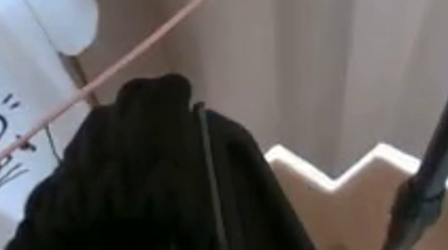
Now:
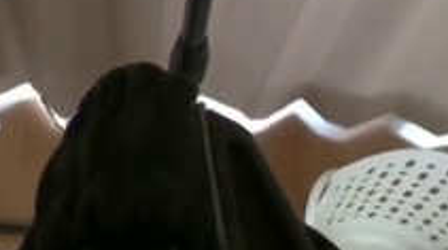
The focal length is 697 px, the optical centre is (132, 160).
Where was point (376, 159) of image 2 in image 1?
out of view
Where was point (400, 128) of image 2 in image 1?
out of view
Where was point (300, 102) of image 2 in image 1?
out of view
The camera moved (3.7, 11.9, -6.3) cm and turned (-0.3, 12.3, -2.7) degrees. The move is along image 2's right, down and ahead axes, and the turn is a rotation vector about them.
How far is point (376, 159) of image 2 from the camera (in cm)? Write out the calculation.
Same point in image 1: out of view, so can't triangulate
Depth ≈ 109.9 cm
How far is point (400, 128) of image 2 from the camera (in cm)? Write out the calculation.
Same point in image 1: out of view, so can't triangulate
Depth ≈ 141.1 cm
